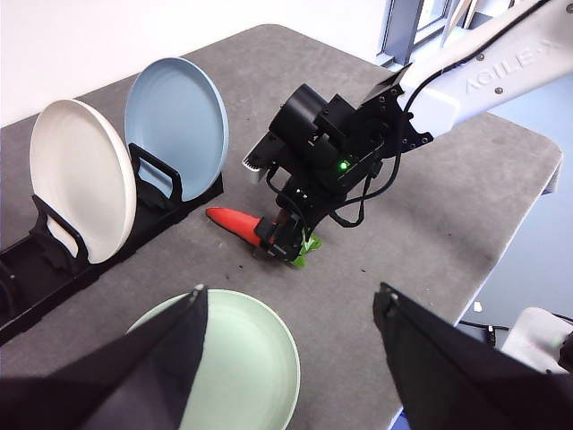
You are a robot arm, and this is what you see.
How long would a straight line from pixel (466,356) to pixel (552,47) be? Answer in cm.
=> About 29.9 cm.
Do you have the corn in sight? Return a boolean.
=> False
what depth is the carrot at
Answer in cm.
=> 56.7 cm.
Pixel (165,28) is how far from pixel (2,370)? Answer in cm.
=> Somewhere around 71.6 cm.
